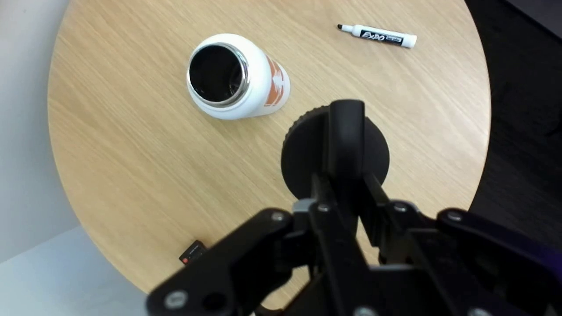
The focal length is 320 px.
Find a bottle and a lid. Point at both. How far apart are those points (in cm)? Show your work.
Bottle: pixel (258, 83), depth ≈ 33.3 cm
Lid: pixel (308, 151), depth ≈ 19.4 cm
Gap across the image ≈ 8.5 cm
Depth gap = 33.3 − 19.4 = 13.9 cm
Distance = √(gap across the image² + depth gap²) = √(8.5² + 13.9²) = 16.3 cm
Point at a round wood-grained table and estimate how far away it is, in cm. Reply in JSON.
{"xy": [132, 153], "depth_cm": 59.3}
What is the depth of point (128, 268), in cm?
63.4
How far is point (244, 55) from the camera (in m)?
0.32
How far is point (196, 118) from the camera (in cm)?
56.3
